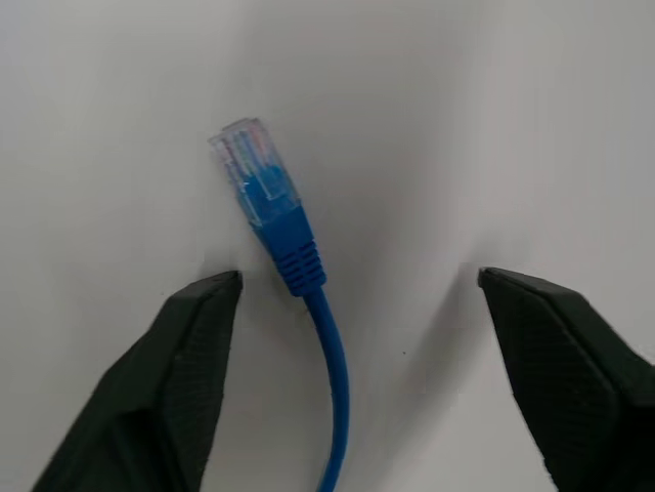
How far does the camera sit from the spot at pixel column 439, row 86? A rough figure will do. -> About 0.10 meters
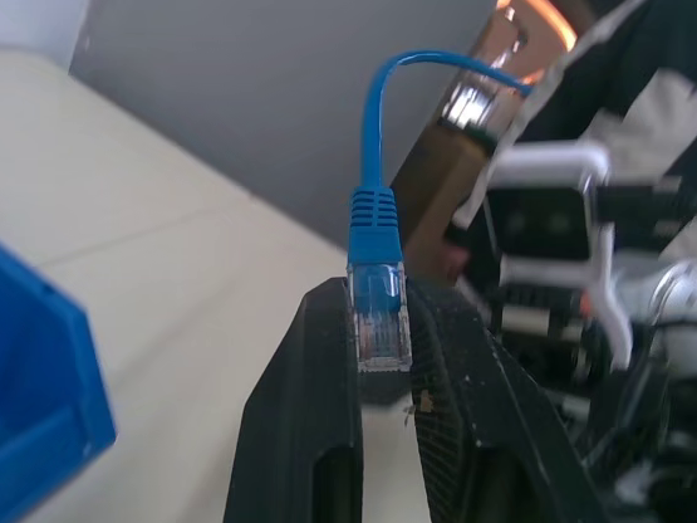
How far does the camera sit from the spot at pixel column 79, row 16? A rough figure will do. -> About 0.74 meters
